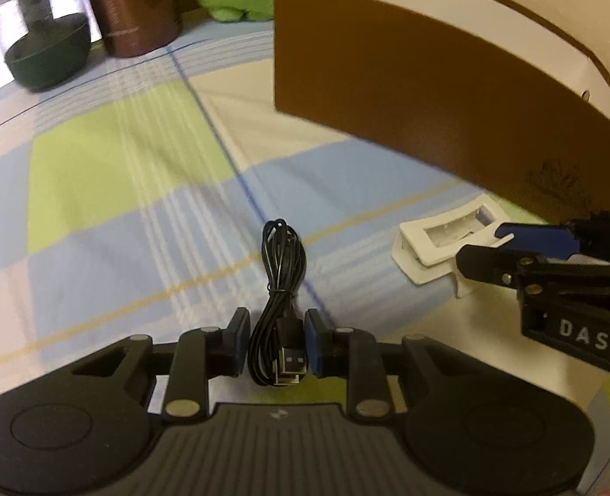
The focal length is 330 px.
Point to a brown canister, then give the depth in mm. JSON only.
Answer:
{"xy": [130, 8], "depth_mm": 248}

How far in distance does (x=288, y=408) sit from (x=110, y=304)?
15.4 cm

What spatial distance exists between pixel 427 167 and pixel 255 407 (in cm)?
23.5

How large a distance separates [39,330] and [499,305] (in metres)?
0.30

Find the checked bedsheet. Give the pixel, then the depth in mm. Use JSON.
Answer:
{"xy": [122, 169], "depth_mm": 216}

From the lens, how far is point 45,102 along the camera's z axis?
0.25 metres

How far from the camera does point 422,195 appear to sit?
0.23m

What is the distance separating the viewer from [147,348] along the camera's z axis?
0.09 meters

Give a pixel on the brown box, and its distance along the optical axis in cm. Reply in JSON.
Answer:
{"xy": [418, 104], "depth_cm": 20.1}

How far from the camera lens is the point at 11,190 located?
194 millimetres

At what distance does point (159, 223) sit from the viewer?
0.20m

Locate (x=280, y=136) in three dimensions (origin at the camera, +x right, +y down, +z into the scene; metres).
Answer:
(-0.018, -0.087, 0.244)

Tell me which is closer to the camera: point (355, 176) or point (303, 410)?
point (303, 410)

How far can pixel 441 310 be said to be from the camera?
7.41 inches

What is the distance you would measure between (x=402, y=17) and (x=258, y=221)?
159mm

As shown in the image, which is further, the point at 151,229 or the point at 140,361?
the point at 151,229

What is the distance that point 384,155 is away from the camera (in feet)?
0.81

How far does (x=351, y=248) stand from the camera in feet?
0.67

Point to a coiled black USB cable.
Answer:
(281, 291)

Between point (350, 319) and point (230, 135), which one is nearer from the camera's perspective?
point (350, 319)

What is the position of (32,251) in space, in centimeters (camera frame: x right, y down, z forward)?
(-19.5, 0.5, 17.3)
